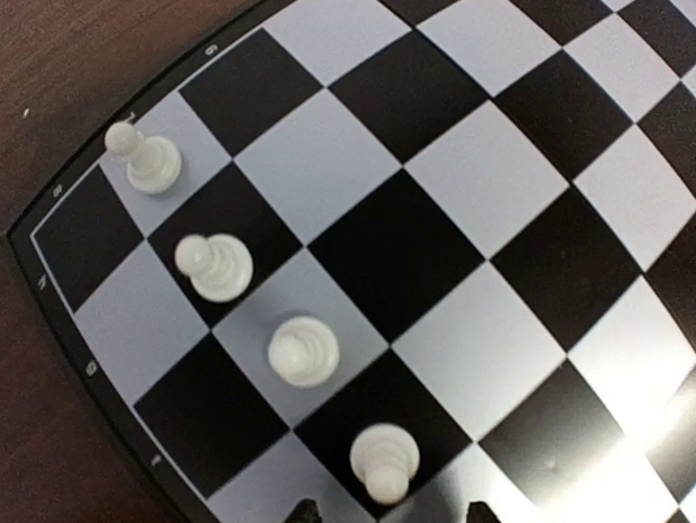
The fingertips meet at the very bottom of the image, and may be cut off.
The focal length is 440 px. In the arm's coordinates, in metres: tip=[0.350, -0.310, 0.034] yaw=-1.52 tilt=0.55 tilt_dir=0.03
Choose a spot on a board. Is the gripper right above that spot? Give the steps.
Board: pixel (526, 199)
Where the gripper would land: (393, 511)
Gap right in the picture ≈ 0.033 m
Gap up in the picture ≈ 0.078 m
Picture right, in the arm's axes = (cos(yaw), sin(yaw)) = (cos(-1.52), sin(-1.52)) = (0.051, -0.999)
Picture up, in the arm's axes = (-sin(yaw), cos(yaw)) = (0.999, 0.051)
Move = gap right · picture right + gap up · picture up = 0.033 · (0.051, -0.999) + 0.078 · (0.999, 0.051) = (0.080, -0.029) m
Goal = tip + move = (0.350, -0.310) + (0.080, -0.029) = (0.430, -0.339) m
Length of the move = √(0.080² + (-0.029)²) = 0.085 m
Lined up (within 0.02 m)? 0.085 ≥ 0.02, so no
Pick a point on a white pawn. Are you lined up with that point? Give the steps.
White pawn: pixel (152, 157)
Where the gripper would land: (393, 511)
Gap right in the picture ≈ -0.063 m
Gap up in the picture ≈ 0.086 m
Picture right, in the arm's axes = (cos(yaw), sin(yaw)) = (cos(-1.52), sin(-1.52)) = (0.051, -0.999)
Picture up, in the arm's axes = (-sin(yaw), cos(yaw)) = (0.999, 0.051)
Move = gap right · picture right + gap up · picture up = -0.063 · (0.051, -0.999) + 0.086 · (0.999, 0.051) = (0.083, 0.067) m
Goal = tip + move = (0.350, -0.310) + (0.083, 0.067) = (0.433, -0.243) m
Length of the move = √(0.083² + 0.067²) = 0.107 m
Lined up (within 0.02 m)? 0.107 ≥ 0.02, so no
